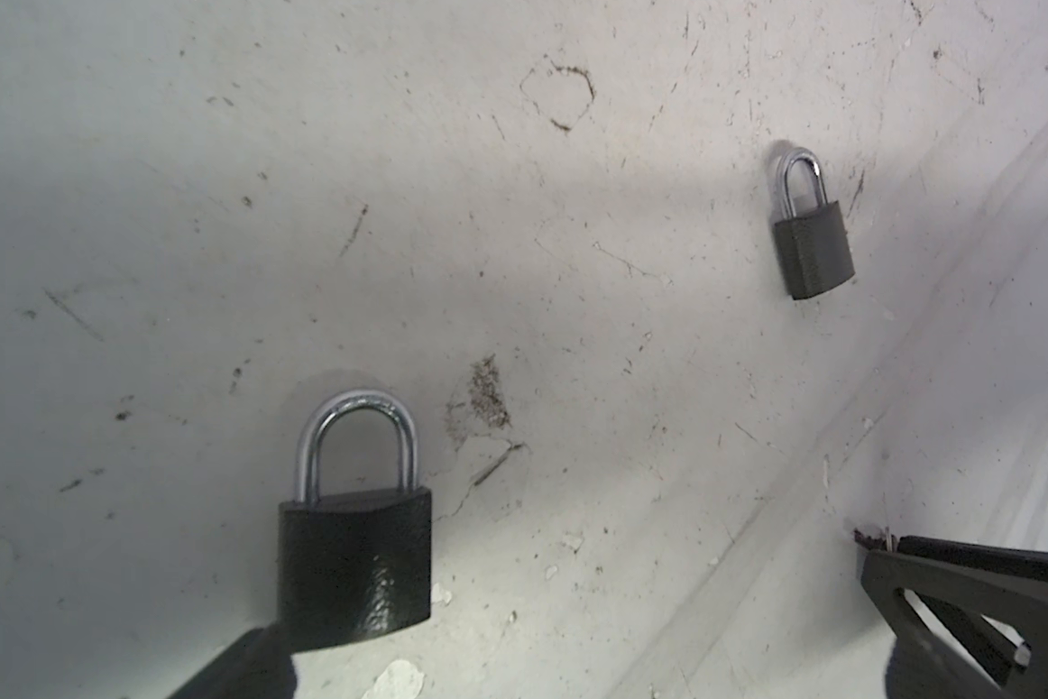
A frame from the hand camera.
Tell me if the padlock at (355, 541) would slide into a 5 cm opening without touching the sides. yes
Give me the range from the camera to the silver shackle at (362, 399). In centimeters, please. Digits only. 14.0
